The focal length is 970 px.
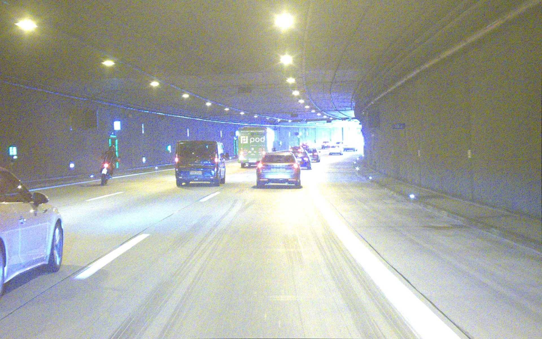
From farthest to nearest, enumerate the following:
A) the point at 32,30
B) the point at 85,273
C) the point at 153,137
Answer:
the point at 153,137 → the point at 32,30 → the point at 85,273

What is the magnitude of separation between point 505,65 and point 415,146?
17273 mm

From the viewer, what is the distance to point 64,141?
46901 millimetres

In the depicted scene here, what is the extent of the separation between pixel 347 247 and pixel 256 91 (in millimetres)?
40271

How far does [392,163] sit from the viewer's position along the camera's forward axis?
51.2m

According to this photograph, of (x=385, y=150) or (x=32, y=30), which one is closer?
(x=32, y=30)

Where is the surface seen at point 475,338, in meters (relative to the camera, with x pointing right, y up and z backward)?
(1.71, -1.41, -7.99)

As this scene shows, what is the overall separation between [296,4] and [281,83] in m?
29.1

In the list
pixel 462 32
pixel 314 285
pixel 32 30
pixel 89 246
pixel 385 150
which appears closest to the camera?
pixel 314 285

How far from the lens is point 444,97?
100.0 ft

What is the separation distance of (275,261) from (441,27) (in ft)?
45.9

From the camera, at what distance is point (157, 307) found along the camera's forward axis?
374 inches

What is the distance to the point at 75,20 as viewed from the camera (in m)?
25.7

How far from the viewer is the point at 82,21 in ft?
84.5

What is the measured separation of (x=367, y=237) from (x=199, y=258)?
4516 mm

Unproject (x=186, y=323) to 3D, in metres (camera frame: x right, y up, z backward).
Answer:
(-0.73, -1.37, -8.49)

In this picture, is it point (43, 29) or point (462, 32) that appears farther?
point (43, 29)

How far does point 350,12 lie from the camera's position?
25.7 meters

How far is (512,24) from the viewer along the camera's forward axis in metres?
19.4

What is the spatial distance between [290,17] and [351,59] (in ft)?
48.2

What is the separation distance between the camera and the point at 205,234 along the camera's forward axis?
57.4 ft

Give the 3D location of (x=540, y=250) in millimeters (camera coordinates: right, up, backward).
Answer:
(4233, -1302, -15098)
